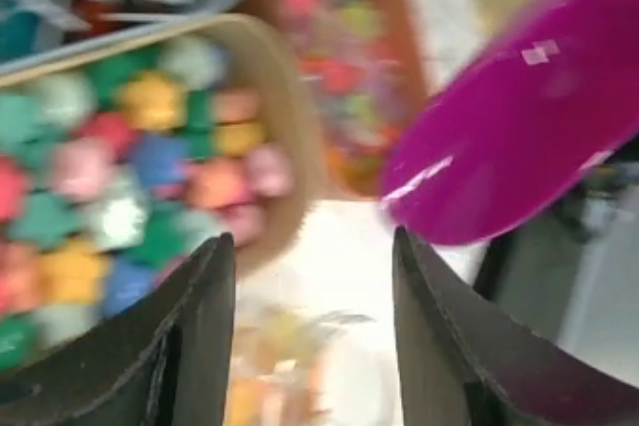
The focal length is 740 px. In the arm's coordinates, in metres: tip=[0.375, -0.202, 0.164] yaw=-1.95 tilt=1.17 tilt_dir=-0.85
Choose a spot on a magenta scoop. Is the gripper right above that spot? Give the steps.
Magenta scoop: pixel (587, 63)
Spot straight below the gripper: (12, 241)
Gap right in the picture ≈ 0.137 m
Gap up in the picture ≈ 0.059 m
Picture right, in the arm's axes = (cos(yaw), sin(yaw)) = (cos(-1.95), sin(-1.95)) = (-0.370, -0.929)
Picture up, in the arm's axes = (-sin(yaw), cos(yaw)) = (0.929, -0.370)
Move = gap right × picture right + gap up × picture up = 0.137 × (-0.370, -0.929) + 0.059 × (0.929, -0.370) = (0.004, -0.149) m
Target = tip + move = (0.375, -0.202) + (0.004, -0.149) = (0.379, -0.351) m
Length of the move = √(0.004² + (-0.149)²) = 0.149 m
Lined up (within 0.02 m)? 0.149 ≥ 0.02, so no
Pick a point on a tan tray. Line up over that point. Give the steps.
Tan tray: pixel (264, 63)
Spot straight below the gripper: (12, 241)
Gap right in the picture ≈ 0.103 m
Gap up in the picture ≈ 0.073 m
Picture right, in the arm's axes = (cos(yaw), sin(yaw)) = (cos(-1.95), sin(-1.95)) = (-0.370, -0.929)
Picture up, in the arm's axes = (-sin(yaw), cos(yaw)) = (0.929, -0.370)
Move = gap right × picture right + gap up × picture up = 0.103 × (-0.370, -0.929) + 0.073 × (0.929, -0.370) = (0.030, -0.123) m
Target = tip + move = (0.375, -0.202) + (0.030, -0.123) = (0.405, -0.325) m
Length of the move = √(0.030² + (-0.123)²) = 0.127 m
Lined up before moving (within 0.02 m)? 0.127 ≥ 0.02, so no
